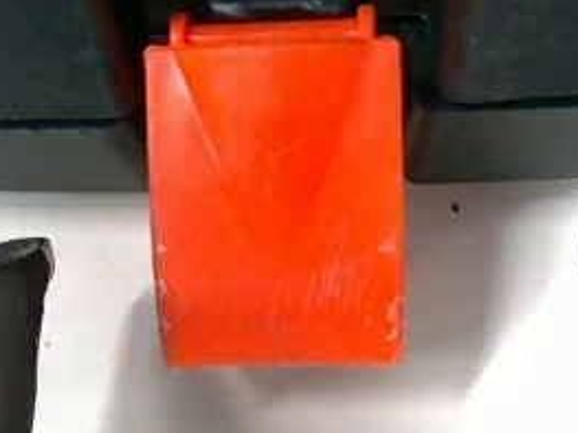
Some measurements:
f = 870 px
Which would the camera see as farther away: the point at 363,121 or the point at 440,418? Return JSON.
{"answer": "point at 440,418"}
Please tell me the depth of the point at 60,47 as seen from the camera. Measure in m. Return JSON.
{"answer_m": 0.092}
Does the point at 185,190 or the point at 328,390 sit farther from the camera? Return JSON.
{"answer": "point at 328,390"}
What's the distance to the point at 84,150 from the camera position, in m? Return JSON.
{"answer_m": 0.110}
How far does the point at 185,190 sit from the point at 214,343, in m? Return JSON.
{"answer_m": 0.018}
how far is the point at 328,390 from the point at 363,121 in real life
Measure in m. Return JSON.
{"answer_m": 0.042}
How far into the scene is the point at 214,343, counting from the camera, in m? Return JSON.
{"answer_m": 0.099}
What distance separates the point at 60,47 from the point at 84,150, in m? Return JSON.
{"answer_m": 0.020}
